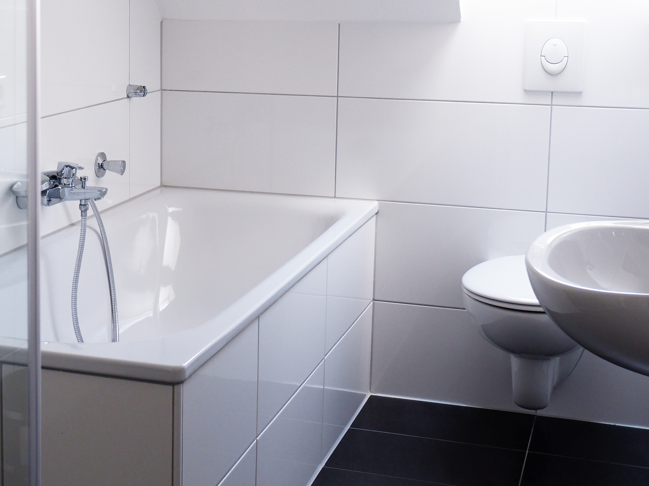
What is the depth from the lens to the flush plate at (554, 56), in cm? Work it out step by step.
Opposite edges: (556, 21), (556, 91)
True span parallel to the image plane ≈ 19.6 cm
Apparent span = 91 - 21 = 70 px
Focal length ≈ 1160 px
Distance from the camera = focal length * true span / apparent span = 1160 * 19.6 / 70 = 324.8 cm
